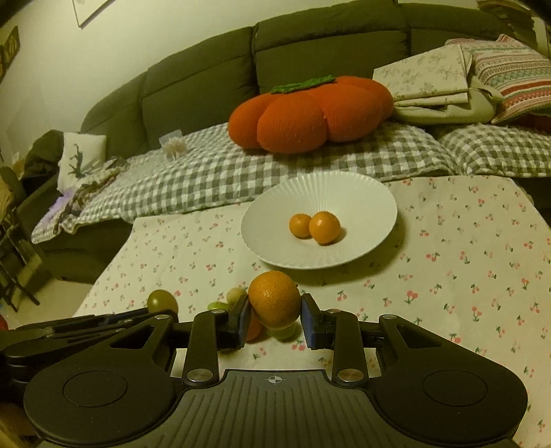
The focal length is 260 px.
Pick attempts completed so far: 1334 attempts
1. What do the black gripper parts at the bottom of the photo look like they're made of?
Black plastic
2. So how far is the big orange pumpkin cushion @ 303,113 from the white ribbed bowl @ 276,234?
22 cm
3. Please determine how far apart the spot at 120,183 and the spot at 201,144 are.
31 cm
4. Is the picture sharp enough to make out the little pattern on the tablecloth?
Yes, the image is fairly clear and the small print on the cloth is easy to see.
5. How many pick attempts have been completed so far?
1334 attempts
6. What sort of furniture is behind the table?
A dark green corner sofa or bench
